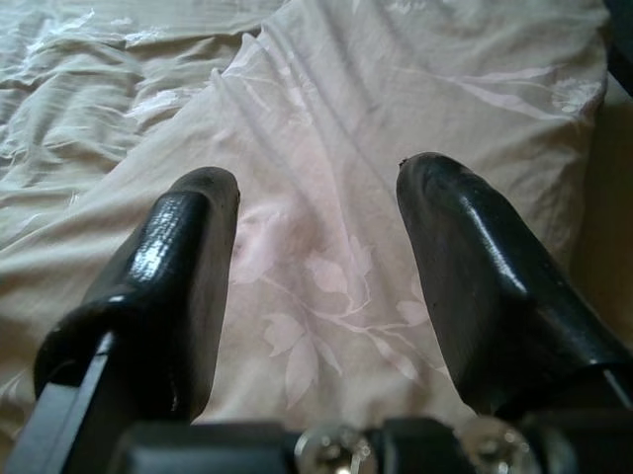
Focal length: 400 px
### Which lies at the greater depth: the fabric at pixel x=327, y=247 or pixel x=273, y=104? Format: JSON
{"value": "pixel x=273, y=104"}

### Depth estimate for pixel x=86, y=162, please. Measure in centimeters. Format: JSON
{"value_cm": 44.4}

### Which lies at the greater depth: pixel x=379, y=260 or pixel x=75, y=175? Format: JSON
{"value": "pixel x=75, y=175"}

